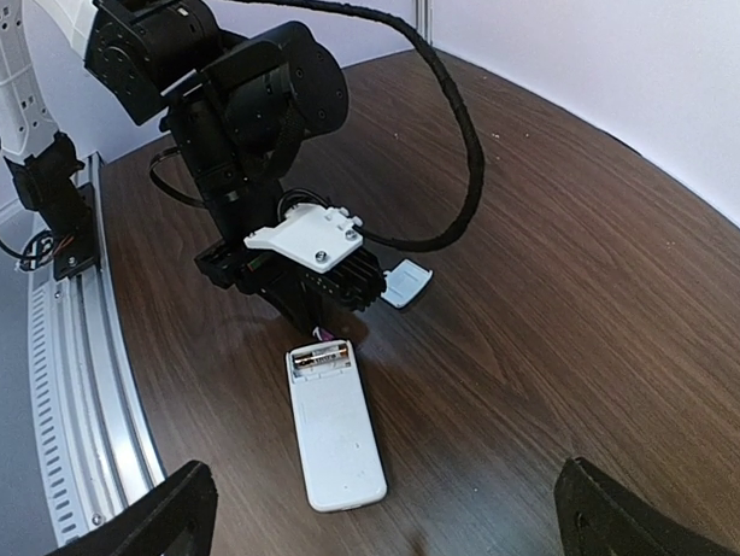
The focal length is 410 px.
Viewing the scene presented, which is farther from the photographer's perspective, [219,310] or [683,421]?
[219,310]

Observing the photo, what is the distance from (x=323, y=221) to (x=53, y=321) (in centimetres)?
36.3

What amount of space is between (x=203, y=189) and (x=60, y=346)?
0.886 ft

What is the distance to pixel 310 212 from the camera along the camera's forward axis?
0.879 feet

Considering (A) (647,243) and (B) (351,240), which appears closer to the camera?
(B) (351,240)

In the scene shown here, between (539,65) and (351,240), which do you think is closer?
(351,240)

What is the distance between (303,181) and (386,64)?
39.0cm

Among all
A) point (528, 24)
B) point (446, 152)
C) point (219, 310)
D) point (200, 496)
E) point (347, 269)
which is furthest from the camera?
point (528, 24)

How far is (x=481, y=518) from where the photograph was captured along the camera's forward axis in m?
0.243

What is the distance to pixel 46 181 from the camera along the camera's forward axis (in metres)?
0.371

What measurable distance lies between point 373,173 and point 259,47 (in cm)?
30.4

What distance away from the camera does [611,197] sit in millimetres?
441

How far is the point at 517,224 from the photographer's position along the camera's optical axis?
0.418 meters

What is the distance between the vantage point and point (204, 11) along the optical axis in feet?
0.699

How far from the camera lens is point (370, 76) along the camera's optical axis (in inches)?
26.77

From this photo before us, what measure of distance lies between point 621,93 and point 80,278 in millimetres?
797

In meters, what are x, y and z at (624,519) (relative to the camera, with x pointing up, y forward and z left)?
(-0.049, 0.061, -0.050)

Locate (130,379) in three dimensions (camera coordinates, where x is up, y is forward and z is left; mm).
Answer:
(-94, 327, 221)

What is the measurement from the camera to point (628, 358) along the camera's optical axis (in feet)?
1.011

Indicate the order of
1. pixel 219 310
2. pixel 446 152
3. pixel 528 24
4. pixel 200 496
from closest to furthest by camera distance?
pixel 200 496, pixel 219 310, pixel 446 152, pixel 528 24

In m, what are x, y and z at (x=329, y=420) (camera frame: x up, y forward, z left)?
(-0.102, 0.281, 0.029)

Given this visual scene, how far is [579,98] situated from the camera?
22.63 inches

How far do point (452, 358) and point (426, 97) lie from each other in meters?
0.462
